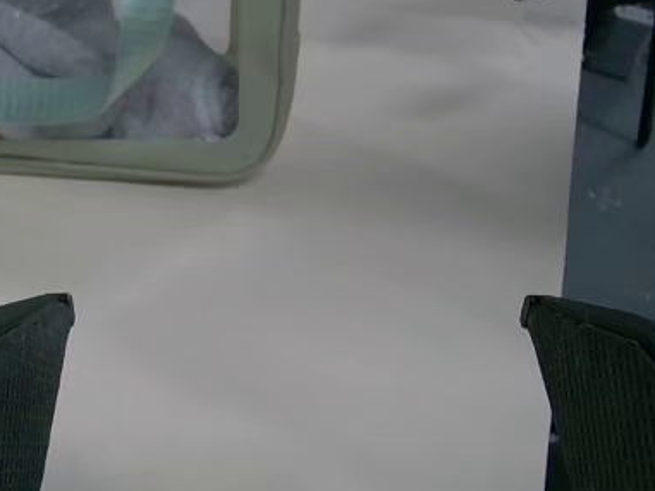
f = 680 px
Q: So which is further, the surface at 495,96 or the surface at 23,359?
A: the surface at 495,96
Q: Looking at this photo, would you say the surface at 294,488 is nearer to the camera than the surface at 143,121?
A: yes
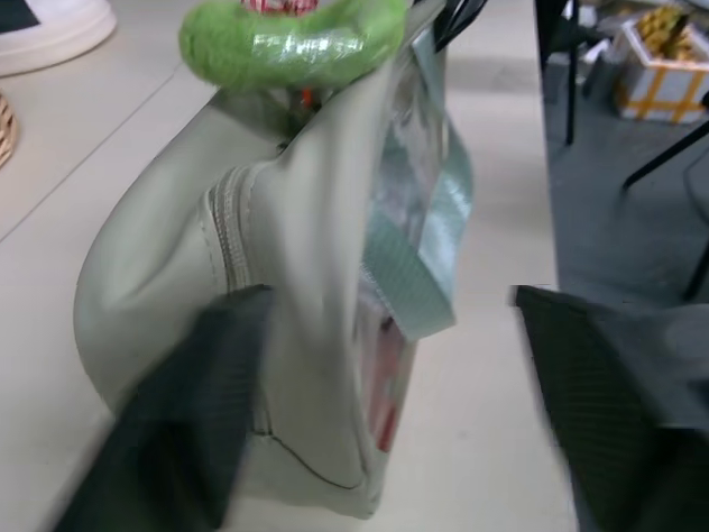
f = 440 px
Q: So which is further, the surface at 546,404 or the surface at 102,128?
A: the surface at 102,128
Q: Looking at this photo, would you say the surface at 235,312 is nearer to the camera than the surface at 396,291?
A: yes
